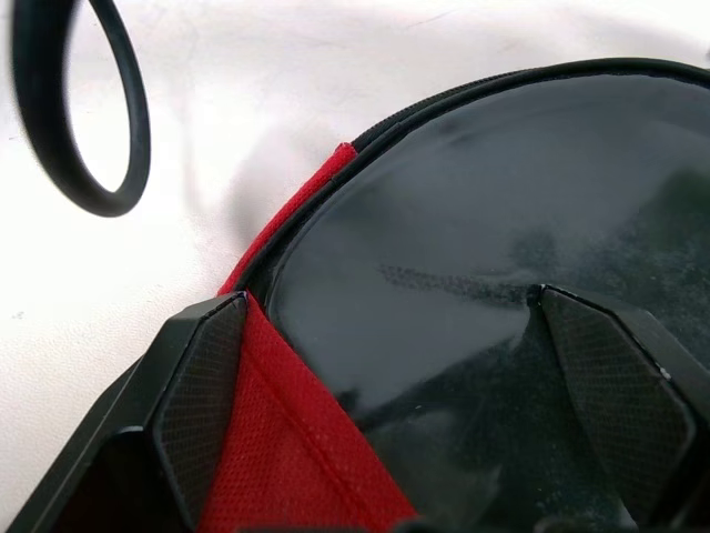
The distance between the lens and the table tennis paddle at (488, 267) is 0.106 m.
From the table tennis paddle at (488, 267) to the point at (653, 372) it is 0.046 m.
The estimated depth of the point at (442, 257) from the camera is 0.106 m.
Measured from the camera, the farther of the point at (428, 56) and the point at (495, 198) is the point at (428, 56).
The distance from the camera to the point at (653, 372) is 0.065 m.
Of the point at (537, 166) and the point at (251, 361), the one nearer the lens is the point at (251, 361).
The photo places the point at (486, 284) at a depth of 0.104 m.
